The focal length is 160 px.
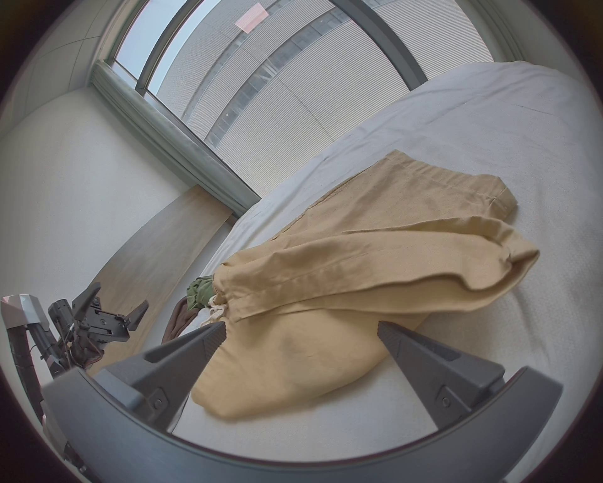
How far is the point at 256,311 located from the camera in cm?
15.7

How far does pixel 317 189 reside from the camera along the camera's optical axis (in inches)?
15.81

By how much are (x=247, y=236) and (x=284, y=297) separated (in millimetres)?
503

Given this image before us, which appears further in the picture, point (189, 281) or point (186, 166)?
point (186, 166)

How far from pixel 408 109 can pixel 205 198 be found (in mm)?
1360

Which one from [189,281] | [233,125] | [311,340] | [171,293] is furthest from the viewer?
[233,125]

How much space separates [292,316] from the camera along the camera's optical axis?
0.472 ft

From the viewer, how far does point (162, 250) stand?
781mm

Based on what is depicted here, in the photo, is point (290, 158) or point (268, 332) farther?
point (290, 158)

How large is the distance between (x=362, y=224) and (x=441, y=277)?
0.123 meters

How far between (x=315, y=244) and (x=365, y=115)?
1122 mm

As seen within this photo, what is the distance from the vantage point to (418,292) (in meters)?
0.079

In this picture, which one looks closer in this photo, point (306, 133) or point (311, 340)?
point (311, 340)

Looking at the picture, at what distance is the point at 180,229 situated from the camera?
91.7 centimetres

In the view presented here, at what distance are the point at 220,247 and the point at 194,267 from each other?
0.738 feet

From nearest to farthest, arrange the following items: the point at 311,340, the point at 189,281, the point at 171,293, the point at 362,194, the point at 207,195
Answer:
the point at 311,340 < the point at 362,194 < the point at 171,293 < the point at 189,281 < the point at 207,195

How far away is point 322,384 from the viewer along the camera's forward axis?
9.9cm

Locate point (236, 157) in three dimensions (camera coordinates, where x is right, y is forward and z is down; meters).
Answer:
(-0.511, 1.141, -0.666)

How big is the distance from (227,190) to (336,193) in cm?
111.2

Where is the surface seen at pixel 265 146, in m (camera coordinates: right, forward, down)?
(-0.261, 1.056, -0.694)

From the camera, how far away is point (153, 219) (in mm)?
806

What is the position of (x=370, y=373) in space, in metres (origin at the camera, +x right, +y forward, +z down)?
(0.046, 0.086, 0.087)

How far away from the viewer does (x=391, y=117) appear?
0.420m
